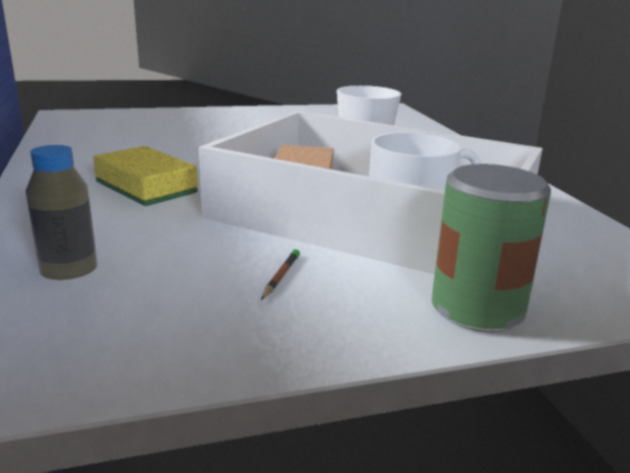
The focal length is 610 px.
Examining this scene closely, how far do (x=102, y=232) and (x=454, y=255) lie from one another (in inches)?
13.49

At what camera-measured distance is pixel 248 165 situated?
0.583 meters

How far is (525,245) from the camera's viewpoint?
0.421m

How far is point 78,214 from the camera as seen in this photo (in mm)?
492

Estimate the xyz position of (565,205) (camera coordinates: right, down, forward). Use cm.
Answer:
(29.3, -3.6, 70.3)

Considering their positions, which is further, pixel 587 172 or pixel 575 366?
pixel 587 172

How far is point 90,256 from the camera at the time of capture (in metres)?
0.513

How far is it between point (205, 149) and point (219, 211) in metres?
0.064

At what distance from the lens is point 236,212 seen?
0.610 m

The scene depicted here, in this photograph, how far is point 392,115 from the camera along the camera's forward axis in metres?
0.745

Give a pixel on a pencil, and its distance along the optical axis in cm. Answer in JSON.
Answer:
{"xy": [281, 273], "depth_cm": 51.1}

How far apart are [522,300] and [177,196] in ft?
1.302

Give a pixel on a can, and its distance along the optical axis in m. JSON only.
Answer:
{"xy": [488, 245], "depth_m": 0.419}

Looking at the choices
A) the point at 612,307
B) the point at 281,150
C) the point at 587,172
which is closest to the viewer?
the point at 612,307

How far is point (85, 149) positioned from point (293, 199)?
1.326ft

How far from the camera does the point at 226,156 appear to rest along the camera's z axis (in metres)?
0.591

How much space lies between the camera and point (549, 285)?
20.53 inches

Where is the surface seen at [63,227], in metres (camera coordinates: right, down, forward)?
(-0.198, -0.007, 0.487)

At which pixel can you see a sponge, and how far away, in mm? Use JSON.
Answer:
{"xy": [146, 174], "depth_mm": 653}

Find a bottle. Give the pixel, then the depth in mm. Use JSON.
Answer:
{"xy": [60, 215], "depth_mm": 483}

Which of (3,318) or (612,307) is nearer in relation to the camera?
(3,318)
